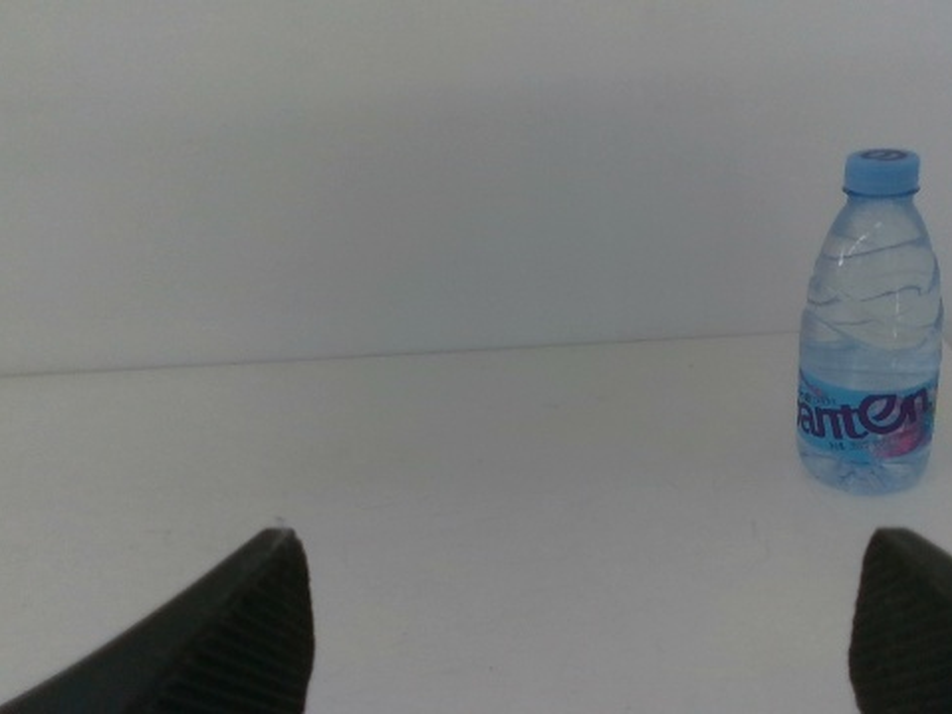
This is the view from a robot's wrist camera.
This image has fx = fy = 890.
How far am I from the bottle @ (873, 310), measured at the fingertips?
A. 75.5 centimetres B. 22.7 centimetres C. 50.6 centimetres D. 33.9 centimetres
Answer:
D
